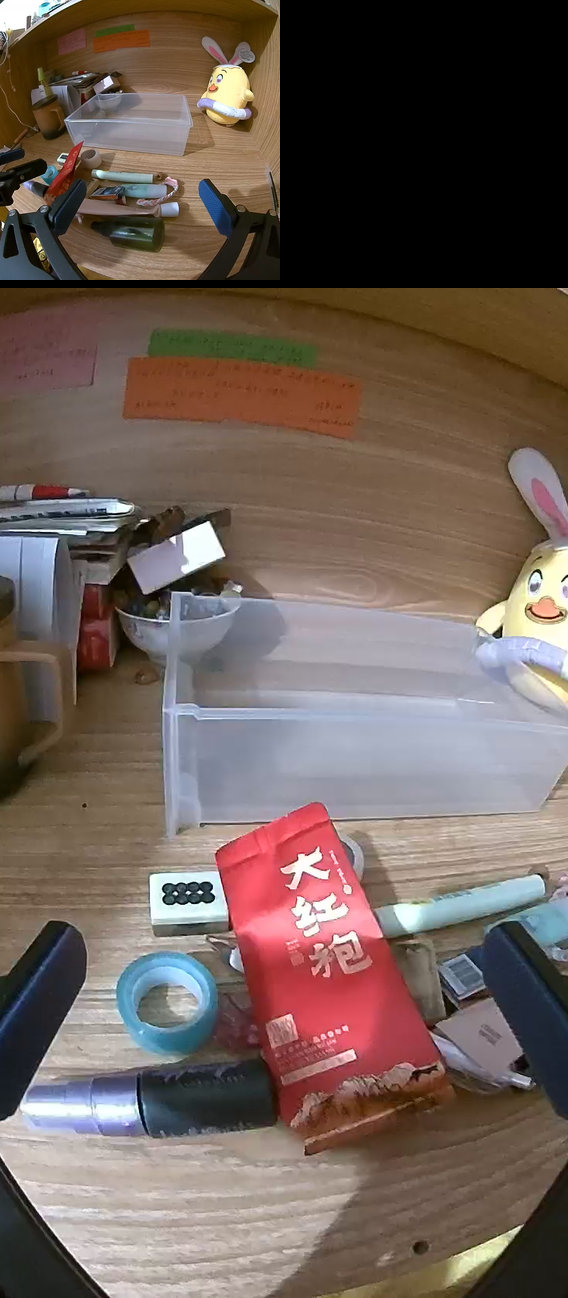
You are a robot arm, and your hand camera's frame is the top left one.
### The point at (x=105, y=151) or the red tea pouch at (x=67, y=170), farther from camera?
The point at (x=105, y=151) is further.

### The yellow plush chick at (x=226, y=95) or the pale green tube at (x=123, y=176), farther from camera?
The yellow plush chick is further.

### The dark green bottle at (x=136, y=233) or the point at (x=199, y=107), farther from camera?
The point at (x=199, y=107) is further.

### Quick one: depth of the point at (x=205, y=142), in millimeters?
Looks like 282 mm.

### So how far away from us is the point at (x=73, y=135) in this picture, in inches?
11.1 in from the camera.

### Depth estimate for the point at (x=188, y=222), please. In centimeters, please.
Somewhere near 14.8 cm.

